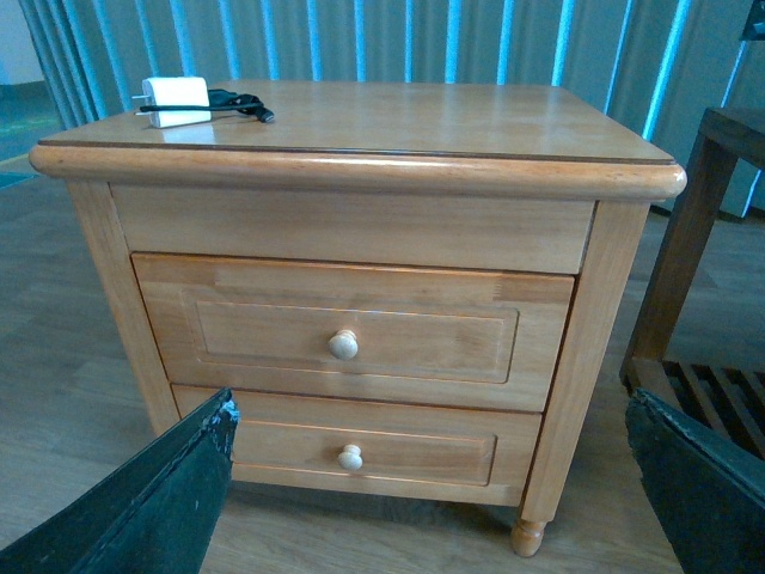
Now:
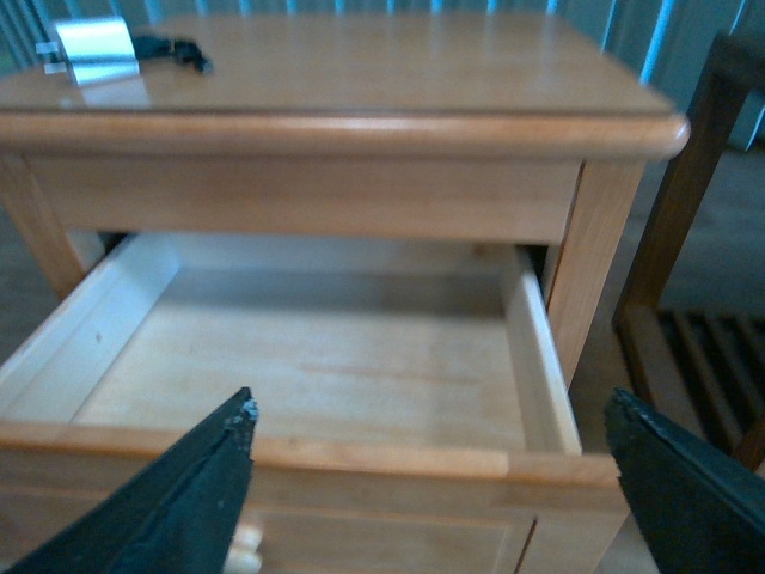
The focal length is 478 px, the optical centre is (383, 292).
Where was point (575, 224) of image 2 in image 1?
[590, 255]
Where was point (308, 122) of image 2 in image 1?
[363, 160]
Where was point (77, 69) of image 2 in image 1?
[161, 115]
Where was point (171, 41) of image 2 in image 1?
[239, 95]
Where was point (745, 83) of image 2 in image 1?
[734, 150]
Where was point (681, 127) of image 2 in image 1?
[681, 172]
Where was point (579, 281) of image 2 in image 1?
[593, 309]
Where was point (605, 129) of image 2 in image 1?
[616, 172]
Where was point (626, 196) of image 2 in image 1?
[635, 231]
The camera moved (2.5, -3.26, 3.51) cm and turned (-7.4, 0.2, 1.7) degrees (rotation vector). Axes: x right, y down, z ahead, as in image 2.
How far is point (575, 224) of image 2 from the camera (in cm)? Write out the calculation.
Match in image 1: (590, 255)
Lens distortion: small
Without the rotation = (590, 255) rotated by (7.4, -0.2, -1.7) degrees = (590, 186)
Shift in y = 186 - 224 = -38 px
Pixels from centre = 186 - 292 = -106 px
Depth = (focal length * move down - pixels from centre * move ahead) / shift = (478 * (-3.26) - (-106) * 3.51) / (-38) = (-1558.28 - (-372.06)) / (-38) = -1186.22 / (-38) = 31.2 cm
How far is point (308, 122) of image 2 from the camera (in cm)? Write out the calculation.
Match in image 1: (363, 160)
Lens distortion: small
Without the rotation = (363, 160) rotated by (7.4, -0.2, -1.7) degrees = (355, 91)
Shift in x = 355 - 308 = 47 px
Pixels from centre = 355 - 383 = -28 px
Depth = (focal length * move right - pixels from centre * move ahead) / shift = (478 * 2.5 - (-28) * 3.51) / 47 = (1195 - (-98.28)) / 47 = 1293.28 / 47 = 27.5 cm
